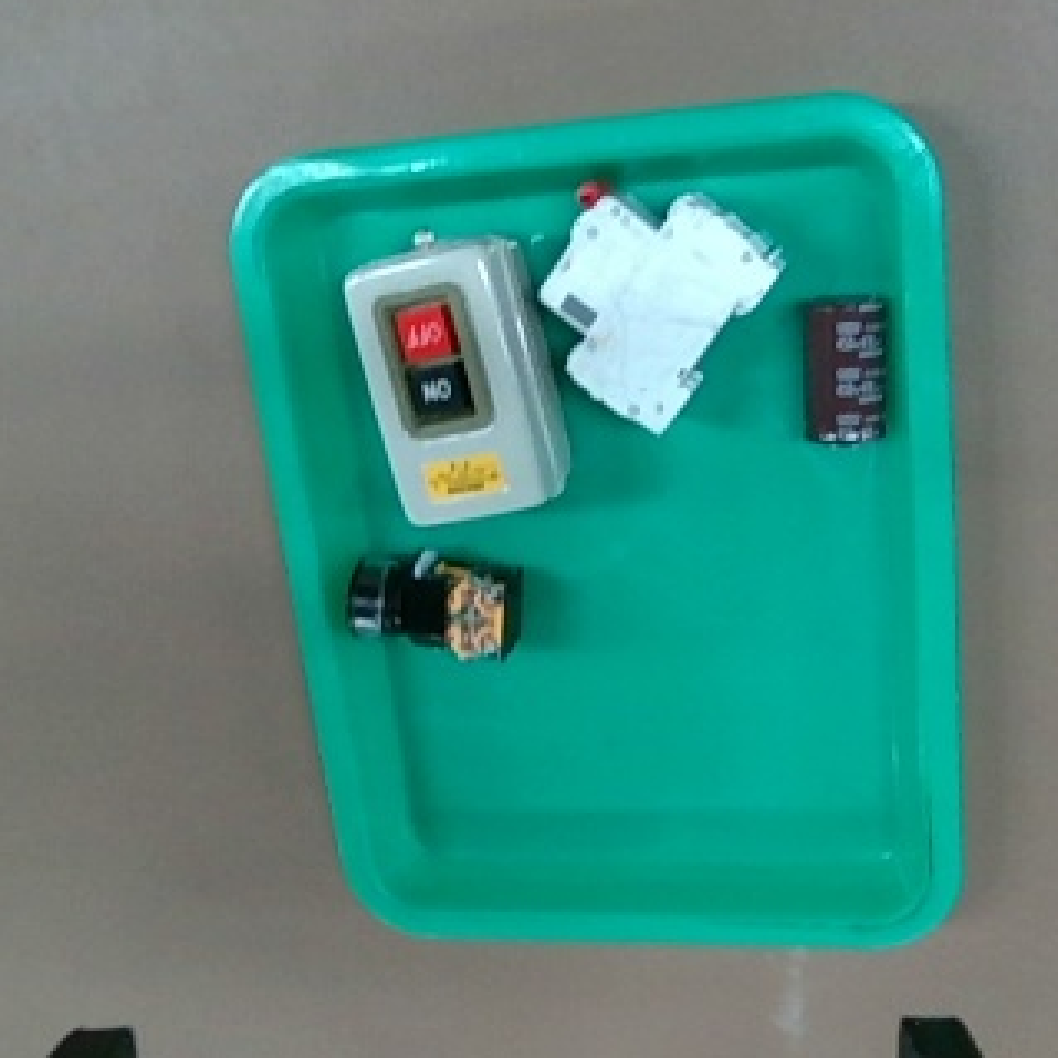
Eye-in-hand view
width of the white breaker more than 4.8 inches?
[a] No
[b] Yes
a

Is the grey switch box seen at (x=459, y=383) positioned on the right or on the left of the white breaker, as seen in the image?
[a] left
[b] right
a

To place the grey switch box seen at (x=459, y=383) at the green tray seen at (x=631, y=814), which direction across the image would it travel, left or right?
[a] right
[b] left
a

